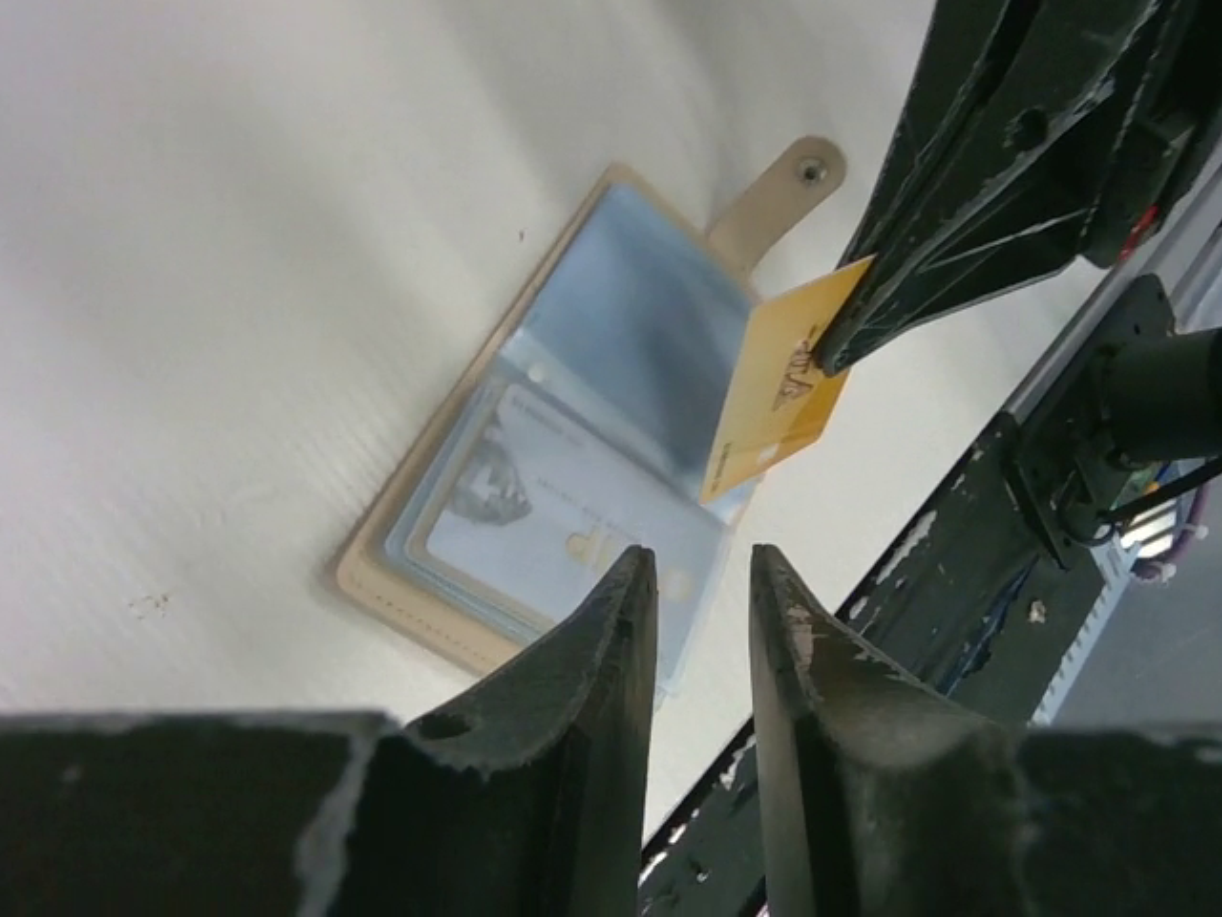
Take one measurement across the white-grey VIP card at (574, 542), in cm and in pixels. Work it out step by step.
Real size: about 5.3 cm
Edges: (543, 617), (614, 452)
Size in pixels = sqrt((614 - 543)^2 + (617 - 452)^2) = 180 px
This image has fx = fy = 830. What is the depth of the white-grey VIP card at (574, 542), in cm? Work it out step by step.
Distance = focal length * real size / size in pixels = 830 * 5.3 / 180 = 24.4 cm
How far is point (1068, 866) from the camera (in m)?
0.030
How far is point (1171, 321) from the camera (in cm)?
48.4
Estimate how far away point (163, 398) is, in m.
0.187
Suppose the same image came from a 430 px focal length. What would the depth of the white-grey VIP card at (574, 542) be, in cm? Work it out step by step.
Distance = focal length * real size / size in pixels = 430 * 5.3 / 180 = 12.7 cm
